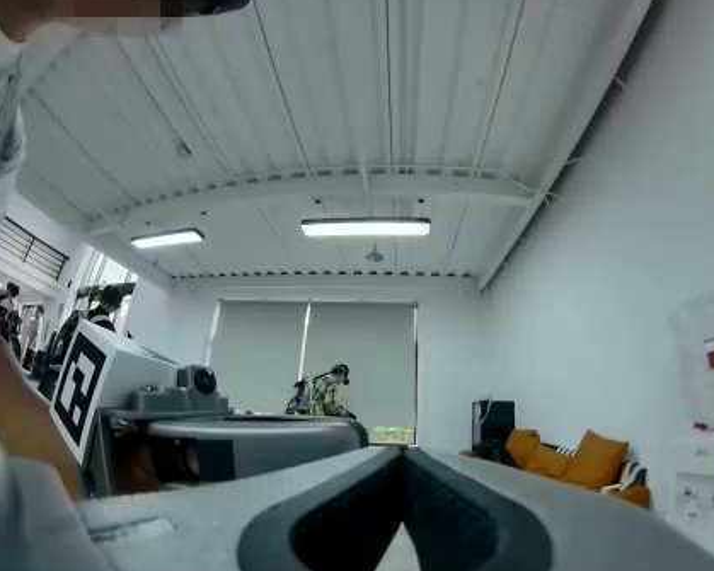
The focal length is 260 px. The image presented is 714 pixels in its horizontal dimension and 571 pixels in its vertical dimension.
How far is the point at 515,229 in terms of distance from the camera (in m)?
2.383

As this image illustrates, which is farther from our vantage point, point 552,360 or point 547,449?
point 552,360

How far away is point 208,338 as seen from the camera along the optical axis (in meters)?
4.215

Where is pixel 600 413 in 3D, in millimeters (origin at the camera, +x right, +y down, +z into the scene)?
(1560, 809, 1081)

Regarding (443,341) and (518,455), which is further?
(443,341)

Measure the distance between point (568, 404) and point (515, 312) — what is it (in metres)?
1.392

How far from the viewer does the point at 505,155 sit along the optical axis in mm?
1901

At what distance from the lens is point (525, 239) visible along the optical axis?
8.310 ft

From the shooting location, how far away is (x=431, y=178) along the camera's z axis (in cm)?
224.3

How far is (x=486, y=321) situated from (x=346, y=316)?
2246mm

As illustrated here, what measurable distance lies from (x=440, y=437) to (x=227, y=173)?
408.5 centimetres

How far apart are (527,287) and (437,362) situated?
68.51 inches

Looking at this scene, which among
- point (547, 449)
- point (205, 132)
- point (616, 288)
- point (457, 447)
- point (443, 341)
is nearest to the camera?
point (616, 288)

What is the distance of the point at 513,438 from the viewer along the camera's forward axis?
6.585ft

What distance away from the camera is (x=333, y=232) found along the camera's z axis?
2522 mm

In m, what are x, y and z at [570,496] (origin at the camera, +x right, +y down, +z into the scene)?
(0.055, 0.056, 0.040)

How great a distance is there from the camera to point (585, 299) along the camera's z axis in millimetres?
1434

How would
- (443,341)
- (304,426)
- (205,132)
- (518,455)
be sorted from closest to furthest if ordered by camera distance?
(304,426), (518,455), (205,132), (443,341)

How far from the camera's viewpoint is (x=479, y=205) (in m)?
2.493

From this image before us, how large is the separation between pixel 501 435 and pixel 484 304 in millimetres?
2071

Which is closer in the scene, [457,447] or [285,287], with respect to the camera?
[457,447]

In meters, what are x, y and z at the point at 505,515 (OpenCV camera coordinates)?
(0.035, 0.058, 0.042)

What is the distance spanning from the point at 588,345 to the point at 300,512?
210.8 centimetres
